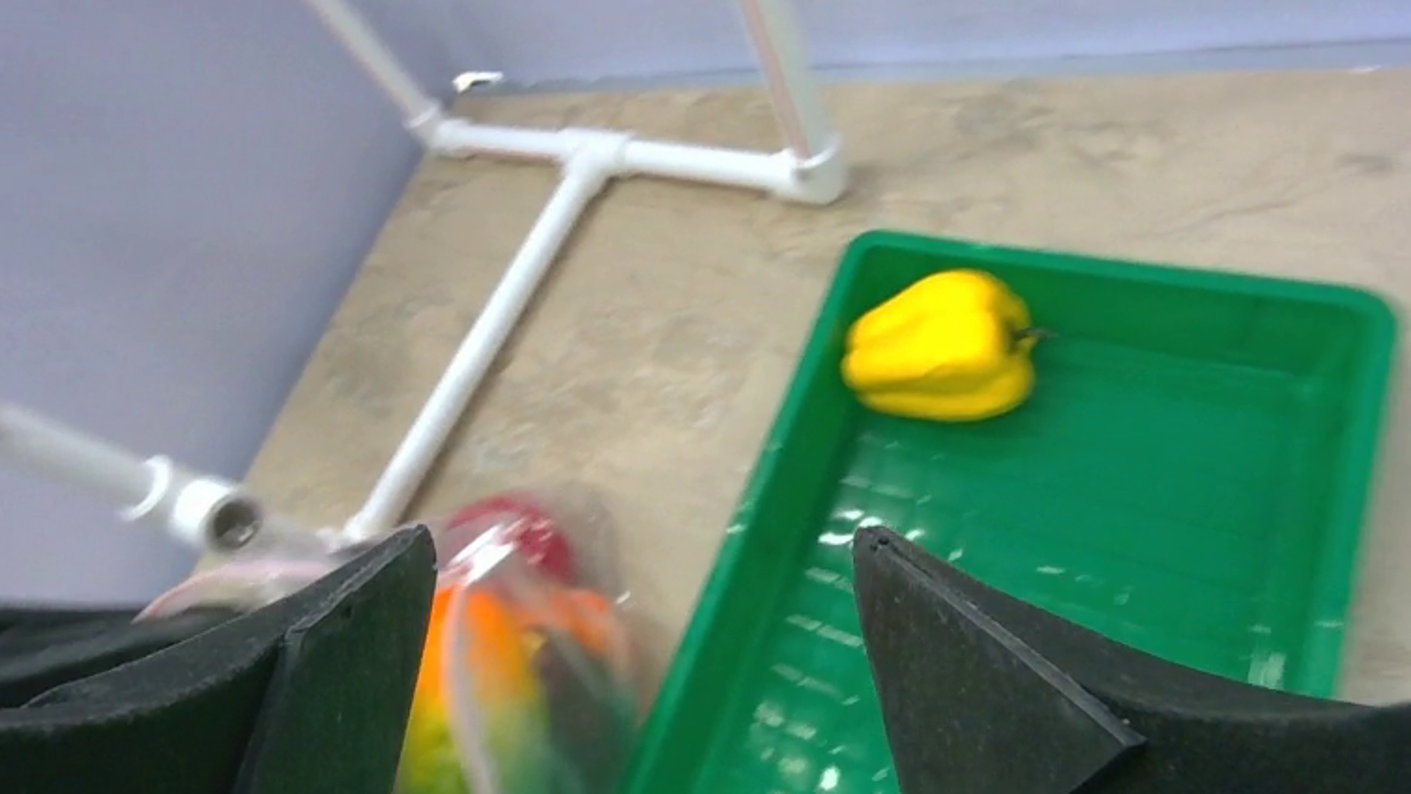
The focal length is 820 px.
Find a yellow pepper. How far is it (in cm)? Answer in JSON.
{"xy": [940, 345], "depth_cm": 40.2}
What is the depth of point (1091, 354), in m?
0.435
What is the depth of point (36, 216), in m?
0.531
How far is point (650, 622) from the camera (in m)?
0.470
